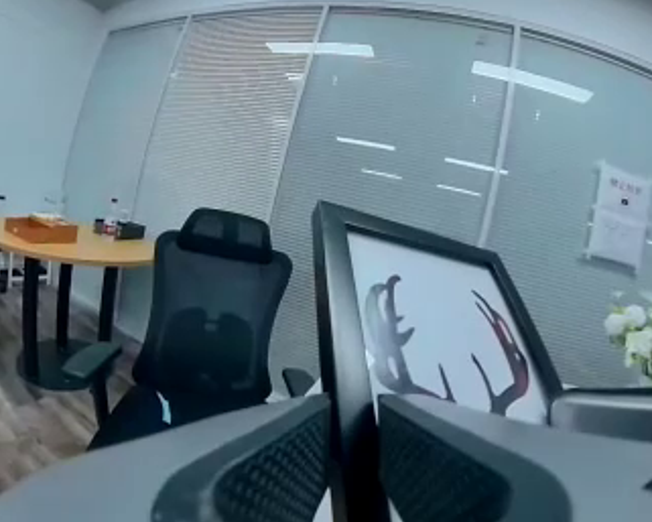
point column 258, row 63/point column 567, row 220 farther from lens: point column 258, row 63
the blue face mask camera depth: not in frame
closer one (the paper notice, point column 364, row 13): the paper notice
